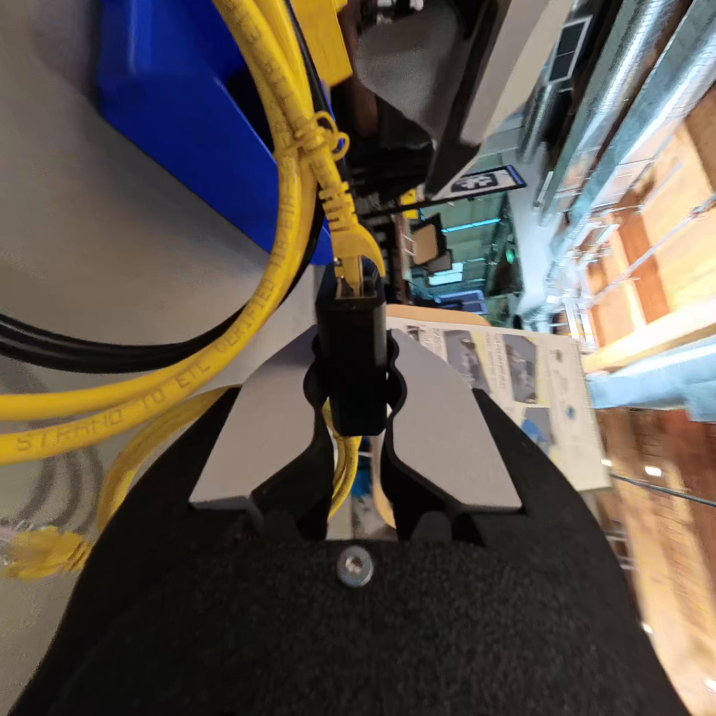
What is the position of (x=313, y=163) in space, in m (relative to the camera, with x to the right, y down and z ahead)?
(-0.011, -0.047, 0.072)

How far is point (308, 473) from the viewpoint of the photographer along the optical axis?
0.227 feet

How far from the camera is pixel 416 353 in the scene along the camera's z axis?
109mm

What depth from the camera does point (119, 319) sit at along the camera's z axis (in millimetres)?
214

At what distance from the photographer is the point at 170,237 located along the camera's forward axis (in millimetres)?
263

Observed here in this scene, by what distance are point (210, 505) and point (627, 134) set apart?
4.418 m

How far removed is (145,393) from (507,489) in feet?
0.283

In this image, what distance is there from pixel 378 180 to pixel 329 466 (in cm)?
163.4

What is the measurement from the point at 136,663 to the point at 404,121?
50.92 inches

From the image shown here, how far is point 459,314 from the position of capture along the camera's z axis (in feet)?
1.754

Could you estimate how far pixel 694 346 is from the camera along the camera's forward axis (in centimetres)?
218.3

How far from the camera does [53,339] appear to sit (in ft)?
0.230

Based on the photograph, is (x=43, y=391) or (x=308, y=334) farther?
(x=43, y=391)

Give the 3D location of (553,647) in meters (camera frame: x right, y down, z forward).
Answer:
(0.027, 0.040, 0.041)

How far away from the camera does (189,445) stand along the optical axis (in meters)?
0.074

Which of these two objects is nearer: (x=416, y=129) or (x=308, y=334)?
(x=308, y=334)

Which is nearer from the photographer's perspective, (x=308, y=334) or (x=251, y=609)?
(x=251, y=609)

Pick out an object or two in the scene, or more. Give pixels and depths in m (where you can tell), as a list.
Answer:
- printed board [523,387]: 0.528 m
- loose yellow plug [42,550]: 0.086 m
- small black switch [354,368]: 0.096 m
- yellow ethernet plug [348,248]: 0.081 m
- blue bin [186,108]: 0.202 m
- black cord [116,356]
